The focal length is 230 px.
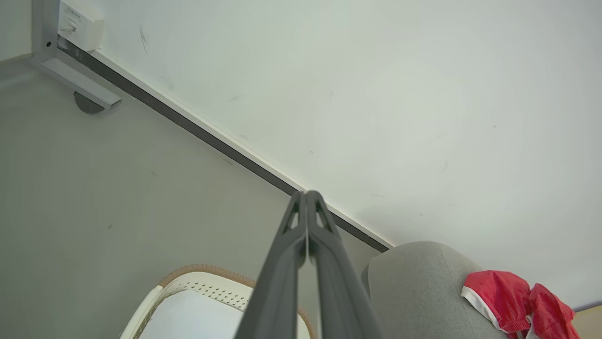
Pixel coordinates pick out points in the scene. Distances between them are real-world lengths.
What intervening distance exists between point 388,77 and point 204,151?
57.5cm

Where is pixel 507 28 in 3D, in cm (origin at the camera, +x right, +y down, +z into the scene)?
(46.1, -33.8, 48.2)

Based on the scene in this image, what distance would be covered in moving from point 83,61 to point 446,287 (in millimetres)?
1101

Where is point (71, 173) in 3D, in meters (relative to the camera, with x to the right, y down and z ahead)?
(-0.482, -0.014, 0.458)

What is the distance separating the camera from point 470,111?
60.5 cm

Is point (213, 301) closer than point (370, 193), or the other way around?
point (213, 301)

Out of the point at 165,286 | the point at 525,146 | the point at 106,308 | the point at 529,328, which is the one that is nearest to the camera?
the point at 165,286

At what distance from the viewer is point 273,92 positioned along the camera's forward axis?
0.631m

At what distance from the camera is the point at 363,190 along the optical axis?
32.02 inches

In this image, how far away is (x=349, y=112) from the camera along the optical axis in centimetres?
64.3

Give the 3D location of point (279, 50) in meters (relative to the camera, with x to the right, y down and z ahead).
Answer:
(-0.056, -0.321, 0.565)

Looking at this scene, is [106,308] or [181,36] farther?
[181,36]

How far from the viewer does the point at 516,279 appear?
485 millimetres

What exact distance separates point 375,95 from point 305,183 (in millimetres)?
366

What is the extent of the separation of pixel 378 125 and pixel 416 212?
0.397 meters

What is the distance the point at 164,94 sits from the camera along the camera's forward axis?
0.660m

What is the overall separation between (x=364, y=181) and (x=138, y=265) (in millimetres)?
659

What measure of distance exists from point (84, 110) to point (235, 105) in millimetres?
370

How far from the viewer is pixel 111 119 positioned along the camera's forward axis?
586 millimetres

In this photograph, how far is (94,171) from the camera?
49.0cm

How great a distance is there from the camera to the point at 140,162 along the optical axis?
57.1 cm

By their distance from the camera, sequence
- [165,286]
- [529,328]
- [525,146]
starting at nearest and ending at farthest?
[165,286]
[529,328]
[525,146]

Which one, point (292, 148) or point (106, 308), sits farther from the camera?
point (292, 148)
